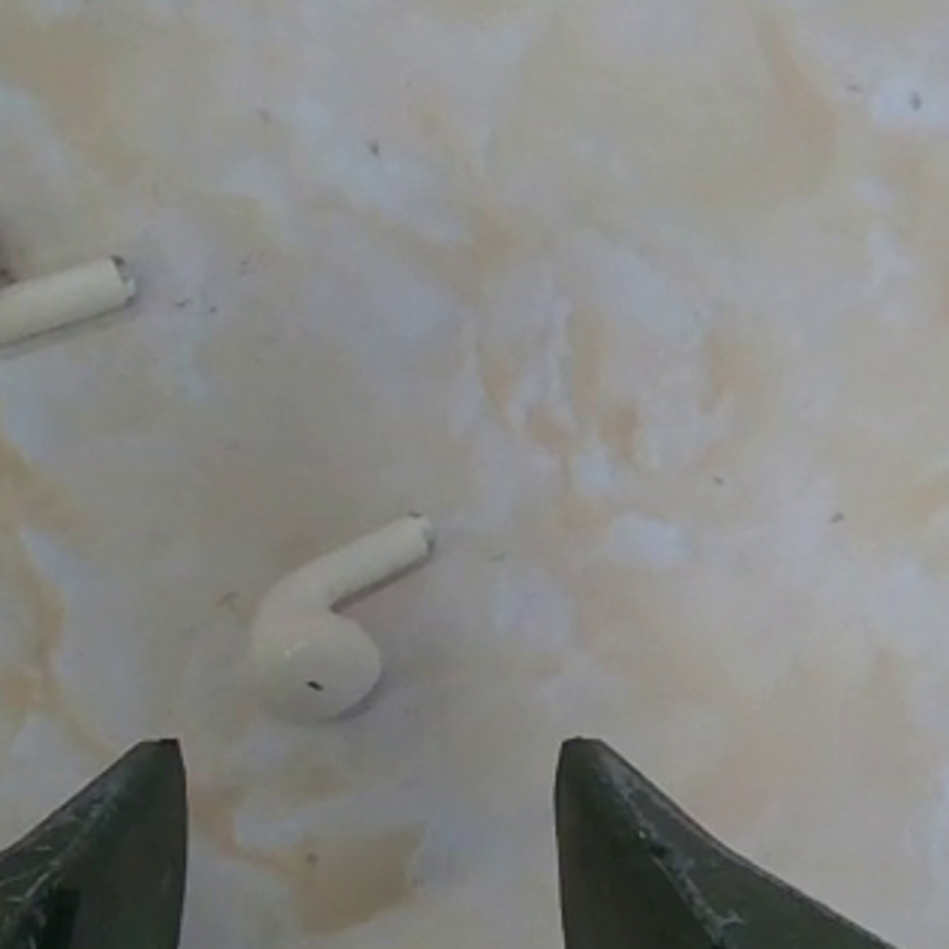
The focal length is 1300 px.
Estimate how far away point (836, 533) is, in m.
0.207
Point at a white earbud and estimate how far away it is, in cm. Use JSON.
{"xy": [313, 653], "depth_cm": 17.8}
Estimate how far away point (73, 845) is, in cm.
10.8
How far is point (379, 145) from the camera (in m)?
0.173
